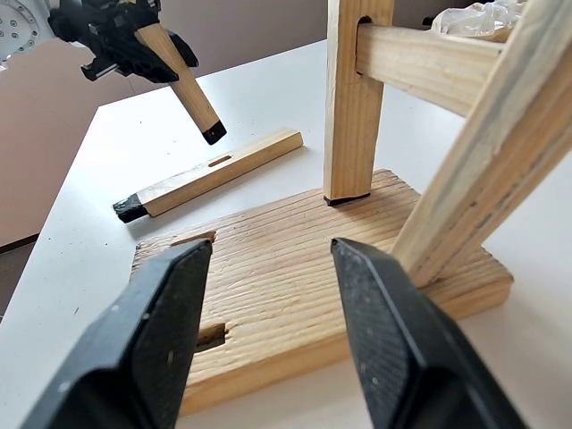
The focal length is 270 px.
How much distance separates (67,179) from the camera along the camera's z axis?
412mm

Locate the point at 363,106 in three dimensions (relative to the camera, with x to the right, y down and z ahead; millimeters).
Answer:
(53, -80, 177)

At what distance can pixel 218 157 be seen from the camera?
31.9 cm

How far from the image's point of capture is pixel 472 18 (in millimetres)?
516

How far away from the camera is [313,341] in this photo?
0.140 meters

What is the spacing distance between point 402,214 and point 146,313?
0.182 meters

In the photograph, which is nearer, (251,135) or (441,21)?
(251,135)

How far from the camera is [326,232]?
19.7 cm

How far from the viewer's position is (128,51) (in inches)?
9.39

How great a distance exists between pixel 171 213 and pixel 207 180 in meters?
0.052

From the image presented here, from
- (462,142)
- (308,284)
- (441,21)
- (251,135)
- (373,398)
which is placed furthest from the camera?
(441,21)

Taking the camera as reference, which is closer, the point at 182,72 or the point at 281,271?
the point at 281,271

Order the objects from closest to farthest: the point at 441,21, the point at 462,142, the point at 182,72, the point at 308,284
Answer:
the point at 462,142, the point at 308,284, the point at 182,72, the point at 441,21

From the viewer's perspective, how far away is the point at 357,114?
0.179 metres

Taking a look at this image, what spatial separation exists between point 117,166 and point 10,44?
0.575 feet

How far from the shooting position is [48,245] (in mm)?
293

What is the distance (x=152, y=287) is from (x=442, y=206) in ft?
0.351

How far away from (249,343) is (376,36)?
17.3 cm

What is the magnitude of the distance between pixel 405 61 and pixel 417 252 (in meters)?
0.089

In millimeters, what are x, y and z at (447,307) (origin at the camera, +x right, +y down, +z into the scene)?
(90, 42, 148)

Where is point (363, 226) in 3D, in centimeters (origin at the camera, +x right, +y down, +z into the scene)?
(5.9, -0.3, 19.5)

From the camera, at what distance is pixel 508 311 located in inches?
6.19

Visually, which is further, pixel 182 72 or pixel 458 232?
pixel 182 72
